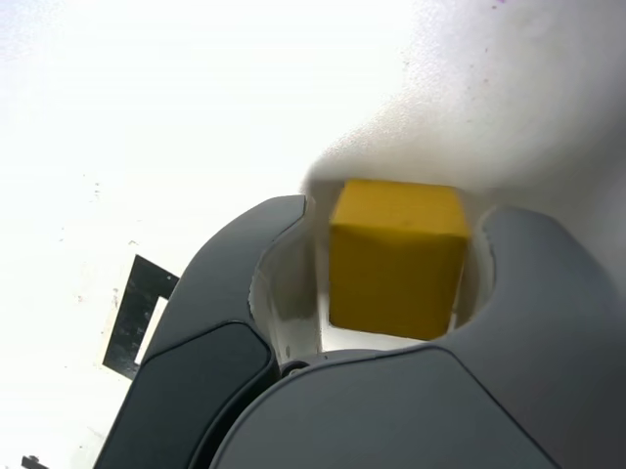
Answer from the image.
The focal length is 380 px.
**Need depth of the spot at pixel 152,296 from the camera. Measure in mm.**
201mm

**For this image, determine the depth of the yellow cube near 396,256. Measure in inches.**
4.4in

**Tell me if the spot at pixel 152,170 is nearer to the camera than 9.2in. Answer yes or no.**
yes

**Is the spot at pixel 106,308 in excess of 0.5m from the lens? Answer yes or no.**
no

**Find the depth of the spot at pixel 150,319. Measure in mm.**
210mm

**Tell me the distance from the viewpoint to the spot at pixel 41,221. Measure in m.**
0.193m

